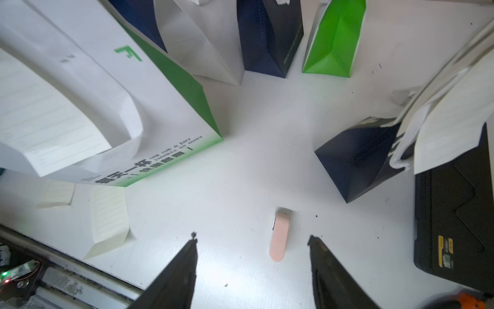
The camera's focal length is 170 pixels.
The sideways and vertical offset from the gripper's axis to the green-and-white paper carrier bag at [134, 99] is 4.4 inches to the left and 2.2 inches up.
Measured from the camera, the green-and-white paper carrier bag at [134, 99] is 6.4 inches away.
